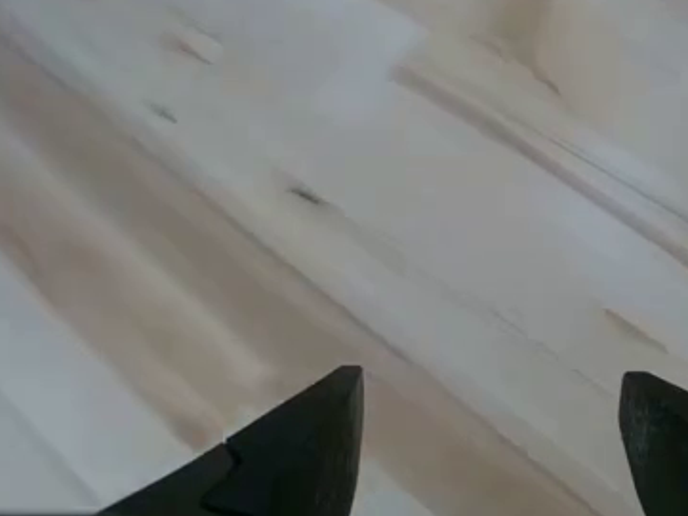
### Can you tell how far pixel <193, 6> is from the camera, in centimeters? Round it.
about 27 centimeters

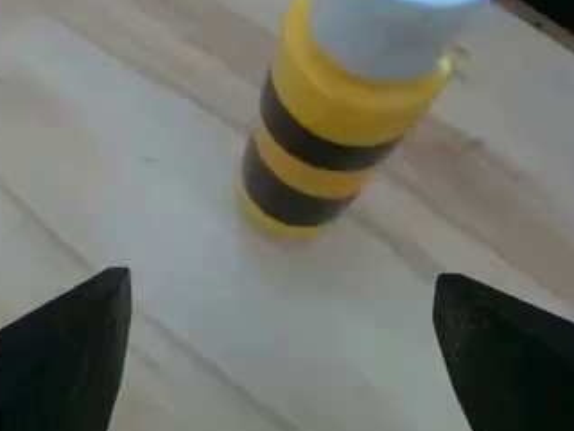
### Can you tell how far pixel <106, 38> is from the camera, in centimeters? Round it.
about 19 centimeters

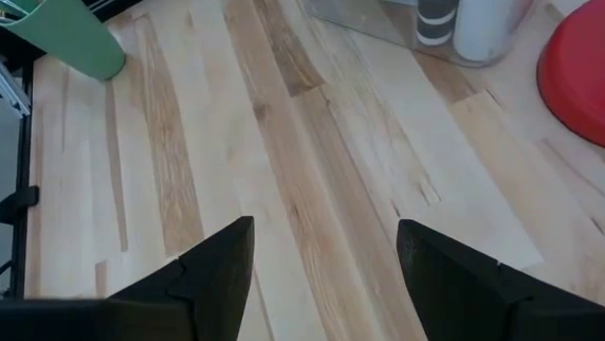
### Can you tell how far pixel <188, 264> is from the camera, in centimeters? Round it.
about 7 centimeters

